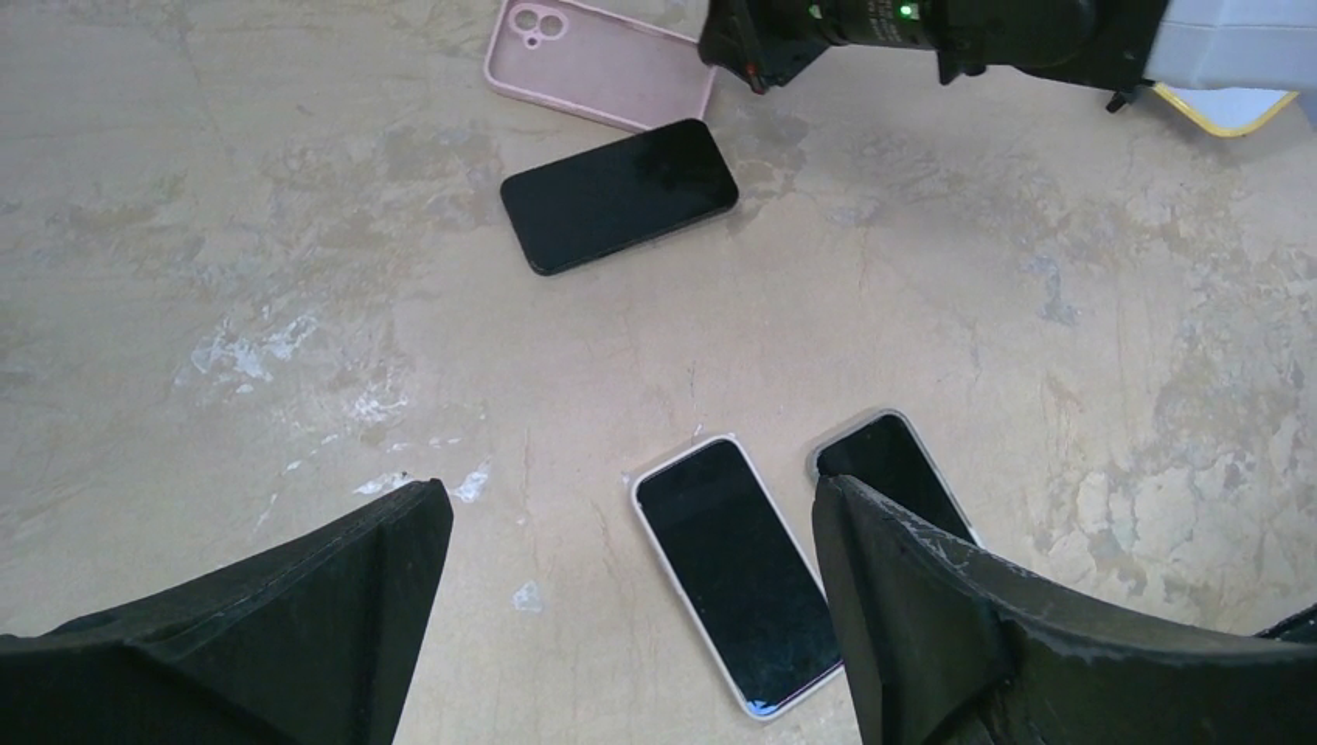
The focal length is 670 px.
Euclidean distance the pink rubbery phone case at (578, 61) to the black phone at (597, 202) (cm) = 11.8
physical length of the black phone at (597, 202) (cm) = 14.9
